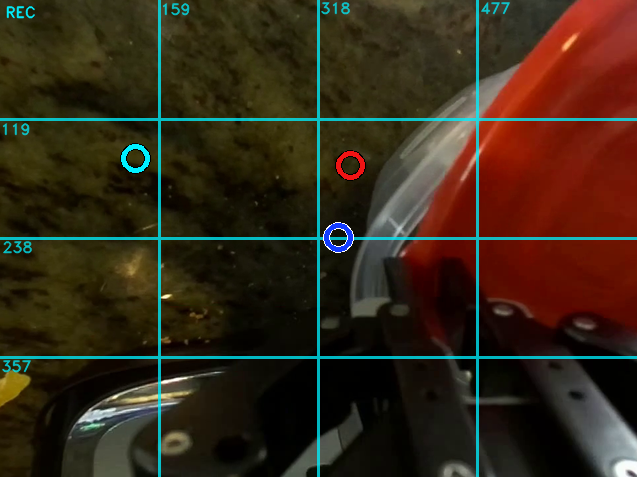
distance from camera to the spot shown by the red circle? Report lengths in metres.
0.246 meters

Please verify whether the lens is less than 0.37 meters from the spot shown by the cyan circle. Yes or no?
Yes

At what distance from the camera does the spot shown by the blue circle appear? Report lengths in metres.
0.265 meters

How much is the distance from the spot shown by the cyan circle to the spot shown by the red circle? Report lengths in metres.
0.101 meters

